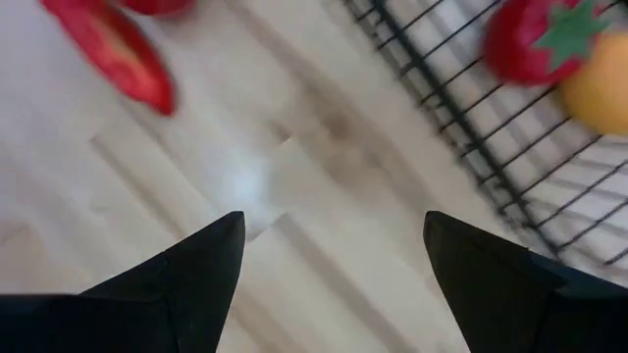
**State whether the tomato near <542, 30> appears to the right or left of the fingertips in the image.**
right

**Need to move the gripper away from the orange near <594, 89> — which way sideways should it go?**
left

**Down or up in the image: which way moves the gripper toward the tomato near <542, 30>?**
up

